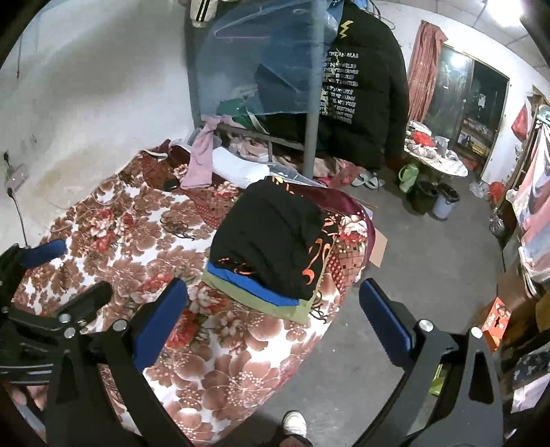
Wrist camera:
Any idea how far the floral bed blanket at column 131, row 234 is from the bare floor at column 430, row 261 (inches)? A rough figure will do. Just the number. 70
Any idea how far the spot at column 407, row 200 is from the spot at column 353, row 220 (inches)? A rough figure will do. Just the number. 56
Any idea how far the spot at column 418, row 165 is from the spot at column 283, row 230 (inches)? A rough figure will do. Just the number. 71
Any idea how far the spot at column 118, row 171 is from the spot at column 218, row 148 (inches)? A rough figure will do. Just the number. 24
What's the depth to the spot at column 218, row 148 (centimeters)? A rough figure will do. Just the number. 98
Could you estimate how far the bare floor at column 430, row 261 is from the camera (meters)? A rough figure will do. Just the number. 1.20
